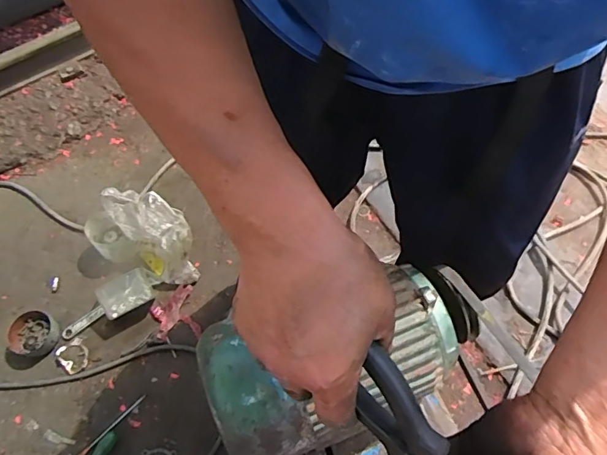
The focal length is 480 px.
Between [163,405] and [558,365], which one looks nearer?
[558,365]

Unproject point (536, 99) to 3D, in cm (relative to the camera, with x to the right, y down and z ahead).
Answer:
(21.4, -11.7, 43.7)

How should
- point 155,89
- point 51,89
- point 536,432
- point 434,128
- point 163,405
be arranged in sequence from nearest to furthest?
point 155,89 < point 536,432 < point 434,128 < point 163,405 < point 51,89

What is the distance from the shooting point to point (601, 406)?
0.259 m

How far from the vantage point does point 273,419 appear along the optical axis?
48.7cm

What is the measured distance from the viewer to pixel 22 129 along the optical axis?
5.004 feet

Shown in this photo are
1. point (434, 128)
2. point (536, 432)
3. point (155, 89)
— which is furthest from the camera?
point (434, 128)

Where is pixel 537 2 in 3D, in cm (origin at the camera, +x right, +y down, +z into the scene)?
(10.7, -10.2, 21.7)

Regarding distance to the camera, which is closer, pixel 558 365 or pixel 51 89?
pixel 558 365

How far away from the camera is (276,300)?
255 millimetres

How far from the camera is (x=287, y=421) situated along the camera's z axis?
492mm

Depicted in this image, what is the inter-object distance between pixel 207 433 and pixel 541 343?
2.613 feet

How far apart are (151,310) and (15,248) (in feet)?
1.602

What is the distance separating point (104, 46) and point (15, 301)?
1284 millimetres

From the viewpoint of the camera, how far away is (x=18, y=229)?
141.6 centimetres

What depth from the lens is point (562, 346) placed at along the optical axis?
0.942 ft

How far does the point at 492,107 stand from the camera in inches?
17.71

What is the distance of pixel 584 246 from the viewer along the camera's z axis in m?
1.227

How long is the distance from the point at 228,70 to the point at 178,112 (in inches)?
1.29

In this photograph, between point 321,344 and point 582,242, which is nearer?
point 321,344

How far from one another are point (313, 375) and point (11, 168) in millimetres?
1597

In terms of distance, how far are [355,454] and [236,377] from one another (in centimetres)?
23.4

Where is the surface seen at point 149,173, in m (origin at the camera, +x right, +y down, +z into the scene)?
(-0.465, -0.164, 1.440)
